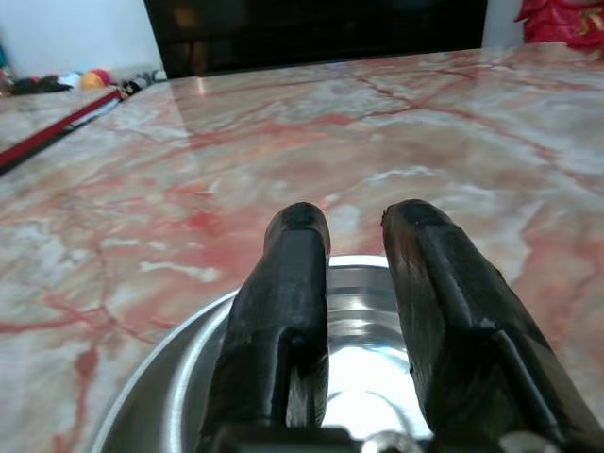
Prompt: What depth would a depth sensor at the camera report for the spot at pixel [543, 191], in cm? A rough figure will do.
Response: 32

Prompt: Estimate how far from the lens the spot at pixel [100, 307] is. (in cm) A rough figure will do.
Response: 26

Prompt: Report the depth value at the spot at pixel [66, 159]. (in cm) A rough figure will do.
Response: 51

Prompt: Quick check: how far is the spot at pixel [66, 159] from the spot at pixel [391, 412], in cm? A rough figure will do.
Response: 53

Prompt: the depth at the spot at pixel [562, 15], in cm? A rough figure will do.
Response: 101

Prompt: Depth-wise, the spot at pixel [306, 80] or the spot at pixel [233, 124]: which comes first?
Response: spot at pixel [233, 124]

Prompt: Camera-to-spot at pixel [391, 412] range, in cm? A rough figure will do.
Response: 16

